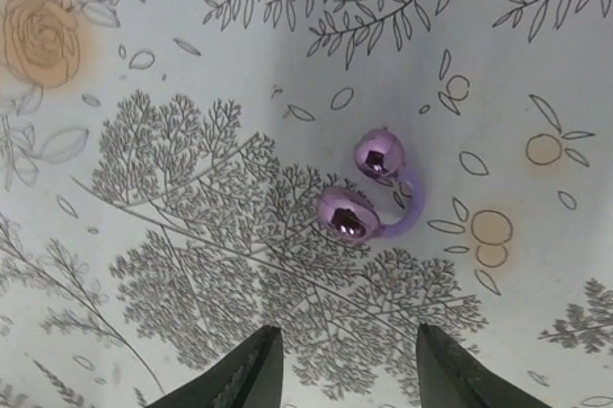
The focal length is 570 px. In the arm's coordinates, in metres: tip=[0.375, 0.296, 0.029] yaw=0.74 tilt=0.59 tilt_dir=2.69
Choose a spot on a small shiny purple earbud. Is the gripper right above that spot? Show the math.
Small shiny purple earbud: at (344, 210)
Going straight down, the gripper lands at: (368, 305)
Gap right in the picture ≈ -0.003 m
Gap up in the picture ≈ 0.032 m
Picture right, in the arm's axes = (cos(yaw), sin(yaw)) = (cos(0.74), sin(0.74)) = (0.738, 0.674)
Picture up, in the arm's axes = (-sin(yaw), cos(yaw)) = (-0.674, 0.738)
Move = gap right · picture right + gap up · picture up = -0.003 · (0.738, 0.674) + 0.032 · (-0.674, 0.738) = (-0.024, 0.022) m
New position = tip + move = (0.375, 0.296) + (-0.024, 0.022) = (0.351, 0.318) m
Length of the move = √((-0.024)² + 0.022²) = 0.033 m
Lined up (within 0.02 m)? 0.033 ≥ 0.02, so no
